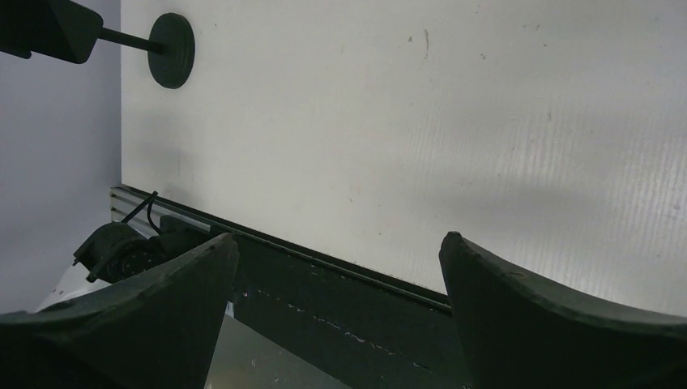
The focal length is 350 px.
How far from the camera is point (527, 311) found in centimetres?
7.9

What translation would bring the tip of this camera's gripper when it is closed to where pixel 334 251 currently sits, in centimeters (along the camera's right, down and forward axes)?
(-0.9, 4.4, 25.3)

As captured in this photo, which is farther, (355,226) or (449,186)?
(355,226)

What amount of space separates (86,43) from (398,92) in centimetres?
39.5

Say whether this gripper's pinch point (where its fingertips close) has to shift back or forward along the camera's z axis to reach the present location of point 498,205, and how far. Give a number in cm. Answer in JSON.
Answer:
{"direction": "forward", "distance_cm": 14.6}

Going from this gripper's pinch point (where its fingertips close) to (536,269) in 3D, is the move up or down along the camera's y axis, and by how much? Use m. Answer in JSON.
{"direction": "down", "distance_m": 0.041}

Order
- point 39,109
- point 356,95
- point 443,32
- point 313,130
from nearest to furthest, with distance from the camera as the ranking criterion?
point 443,32 < point 356,95 < point 313,130 < point 39,109

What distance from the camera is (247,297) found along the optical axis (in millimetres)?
501

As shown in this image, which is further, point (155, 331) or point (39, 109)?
point (39, 109)

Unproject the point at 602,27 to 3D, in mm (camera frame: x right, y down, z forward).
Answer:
(183, -120, 246)

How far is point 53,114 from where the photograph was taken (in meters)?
0.64

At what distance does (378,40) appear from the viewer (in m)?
0.35

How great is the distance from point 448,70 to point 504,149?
0.09 metres

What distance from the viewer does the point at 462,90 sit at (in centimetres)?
30.5

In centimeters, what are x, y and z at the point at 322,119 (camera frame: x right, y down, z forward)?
(-2.4, -8.8, 39.7)

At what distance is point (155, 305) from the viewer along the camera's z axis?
8.4 cm

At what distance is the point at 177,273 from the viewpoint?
0.334ft

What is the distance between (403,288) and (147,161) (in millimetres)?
531

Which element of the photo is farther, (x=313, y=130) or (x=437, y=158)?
(x=313, y=130)

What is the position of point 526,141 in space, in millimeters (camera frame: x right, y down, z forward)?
(146, -45, 280)

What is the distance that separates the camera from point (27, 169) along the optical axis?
625 mm

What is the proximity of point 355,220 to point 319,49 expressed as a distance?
19.6 cm

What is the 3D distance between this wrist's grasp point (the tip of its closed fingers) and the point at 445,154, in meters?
0.20

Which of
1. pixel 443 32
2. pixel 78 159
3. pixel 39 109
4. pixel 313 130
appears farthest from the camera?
pixel 78 159

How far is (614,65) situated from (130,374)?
1.044 feet

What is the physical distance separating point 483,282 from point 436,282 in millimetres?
242

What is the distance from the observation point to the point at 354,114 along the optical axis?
37.1cm
